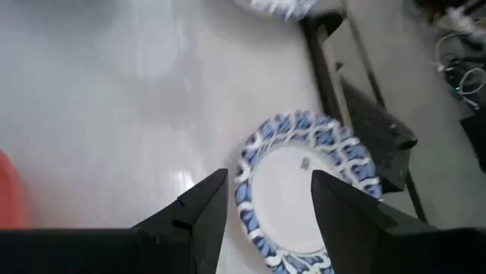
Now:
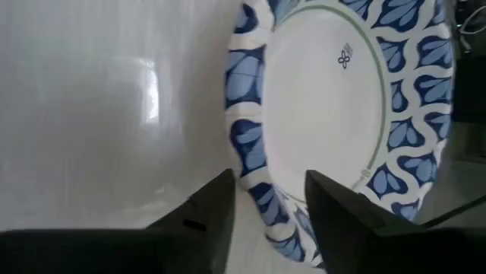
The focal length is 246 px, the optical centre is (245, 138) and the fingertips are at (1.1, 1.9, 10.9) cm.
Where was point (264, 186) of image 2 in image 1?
[259, 237]
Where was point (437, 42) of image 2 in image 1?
[350, 147]
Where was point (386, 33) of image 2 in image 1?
[323, 147]
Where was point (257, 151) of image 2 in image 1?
[252, 223]
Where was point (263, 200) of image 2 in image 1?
[259, 244]
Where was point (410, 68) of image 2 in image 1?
[345, 162]
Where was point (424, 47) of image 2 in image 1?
[346, 151]
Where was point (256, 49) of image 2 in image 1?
[245, 180]
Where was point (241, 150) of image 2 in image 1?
[246, 222]
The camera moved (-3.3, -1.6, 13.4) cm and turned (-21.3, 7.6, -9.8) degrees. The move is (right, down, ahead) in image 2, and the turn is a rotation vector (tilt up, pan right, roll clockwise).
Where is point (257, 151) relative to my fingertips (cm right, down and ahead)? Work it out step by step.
Match in image 1: (252, 223)
Lens distortion: small
With the camera's turn undone = (252, 223) rotated by (21.3, -7.6, 9.8) degrees = (213, 126)
Disparity in x = 213 − 257 = -44 px
Pixels from centre = 213 − 245 = -32 px
Depth = (focal length × move right − pixels from centre × move ahead) / disparity = (246 × (-3.3) − (-32) × 13.4) / (-44) = (-811.8 − (-428.8)) / (-44) = -383 / (-44) = 8.7 cm
Right of the camera = (x − centre x) × depth / focal length = (257 − 245) × 8.7 / 246 = 0.4 cm
Down from the camera = (y − centre y) × depth / focal length = (151 − 138) × 8.7 / 246 = 0.5 cm
From the fingertips = (right, down, depth) − fingertips = (0.4, 0.5, 8.7) − (1.1, 1.9, 10.9) = (-0.7, -1.4, -2.2) cm
If I closed now, would that point be between the fingertips? no
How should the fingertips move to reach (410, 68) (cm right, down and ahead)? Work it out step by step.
Match in image 1: (345, 162)
Lens distortion: small
With the camera's turn undone = (345, 162) rotated by (21.3, -7.6, 9.8) degrees = (313, 84)
Disparity in x = 313 − 410 = -97 px
Pixels from centre = 313 − 245 = 68 px
Depth = (focal length × move right − pixels from centre × move ahead) / disparity = (246 × (-3.3) − 68 × 13.4) / (-97) = (-811.8 − 911.2) / (-97) = -1723 / (-97) = 17.8 cm
Right of the camera = (x − centre x) × depth / focal length = (410 − 245) × 17.8 / 246 = 11.9 cm
Down from the camera = (y − centre y) × depth / focal length = (68 − 138) × 17.8 / 246 = -5.1 cm
From the fingertips = (right, down, depth) − fingertips = (11.9, -5.1, 17.8) − (1.1, 1.9, 10.9) = (10.8, -7.0, 6.9) cm
If I closed now, would that point be between the fingertips? no
